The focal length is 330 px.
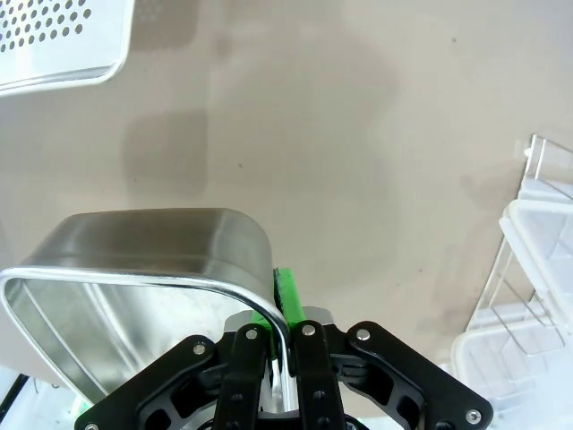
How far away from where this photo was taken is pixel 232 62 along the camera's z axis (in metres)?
0.209

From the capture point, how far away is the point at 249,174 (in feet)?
0.805

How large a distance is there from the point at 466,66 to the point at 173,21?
0.732 ft

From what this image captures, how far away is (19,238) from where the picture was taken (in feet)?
0.898

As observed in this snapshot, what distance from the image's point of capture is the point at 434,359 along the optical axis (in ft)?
1.127

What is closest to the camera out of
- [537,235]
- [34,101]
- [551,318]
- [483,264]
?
[551,318]

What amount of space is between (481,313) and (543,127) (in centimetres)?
20.9

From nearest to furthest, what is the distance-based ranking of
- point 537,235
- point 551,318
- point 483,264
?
point 551,318
point 537,235
point 483,264

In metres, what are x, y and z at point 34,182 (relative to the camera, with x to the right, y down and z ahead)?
(-0.249, -0.037, 0.246)

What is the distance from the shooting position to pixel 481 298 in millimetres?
305

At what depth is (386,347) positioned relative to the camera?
9.6 cm

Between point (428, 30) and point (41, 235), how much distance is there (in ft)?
1.317

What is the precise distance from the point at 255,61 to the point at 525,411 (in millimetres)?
399

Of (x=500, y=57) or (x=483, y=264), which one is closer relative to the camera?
(x=500, y=57)

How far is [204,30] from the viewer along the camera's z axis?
0.652ft

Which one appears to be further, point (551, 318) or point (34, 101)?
point (34, 101)

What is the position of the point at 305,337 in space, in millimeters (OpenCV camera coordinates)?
(5, 38, 102)

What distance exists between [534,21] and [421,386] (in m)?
0.298

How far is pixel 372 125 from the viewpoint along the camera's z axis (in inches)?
9.04

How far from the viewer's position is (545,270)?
0.161m

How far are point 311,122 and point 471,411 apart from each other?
0.205 meters

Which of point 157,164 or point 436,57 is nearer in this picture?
point 436,57

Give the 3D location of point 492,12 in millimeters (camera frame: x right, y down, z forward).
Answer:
(162, -167, 186)
